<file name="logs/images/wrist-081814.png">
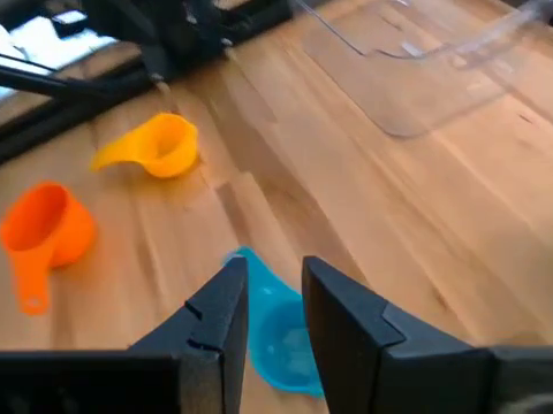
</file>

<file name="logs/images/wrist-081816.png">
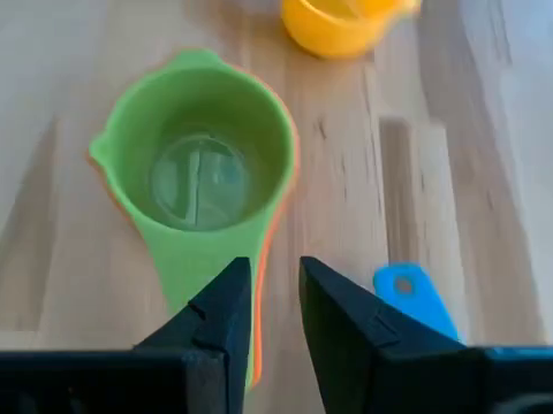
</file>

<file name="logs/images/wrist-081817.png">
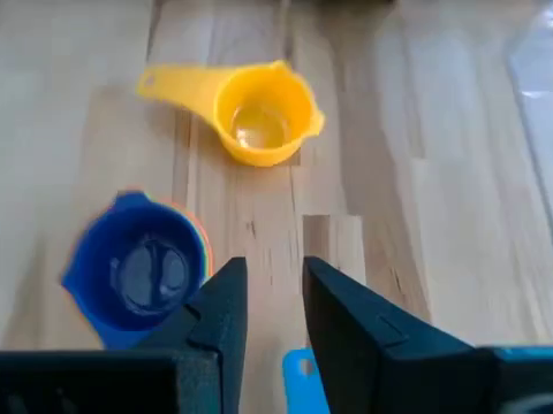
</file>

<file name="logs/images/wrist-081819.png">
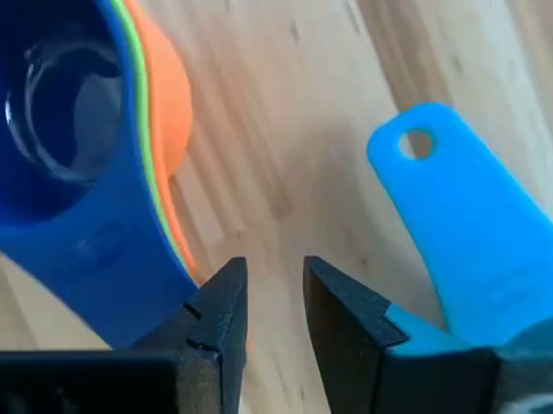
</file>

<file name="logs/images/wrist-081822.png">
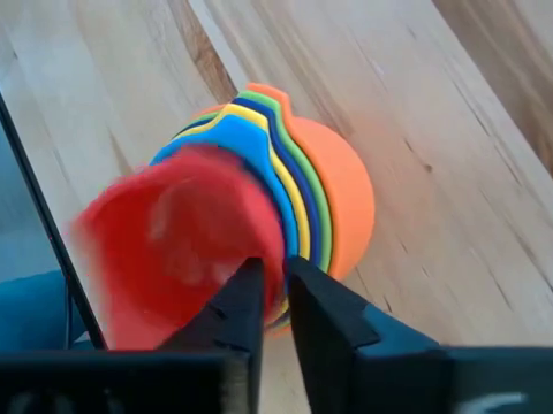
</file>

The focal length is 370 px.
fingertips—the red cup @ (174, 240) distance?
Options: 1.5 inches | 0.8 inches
1.5 inches
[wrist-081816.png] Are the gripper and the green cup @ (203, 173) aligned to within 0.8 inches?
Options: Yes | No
No
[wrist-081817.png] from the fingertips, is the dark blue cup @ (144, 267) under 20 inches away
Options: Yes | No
Yes
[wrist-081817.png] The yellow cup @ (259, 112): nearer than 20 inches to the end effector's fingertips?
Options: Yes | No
Yes
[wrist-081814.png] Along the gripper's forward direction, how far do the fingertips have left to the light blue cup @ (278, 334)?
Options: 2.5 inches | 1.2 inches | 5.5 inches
5.5 inches
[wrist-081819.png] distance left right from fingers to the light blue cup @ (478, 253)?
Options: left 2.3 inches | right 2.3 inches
right 2.3 inches
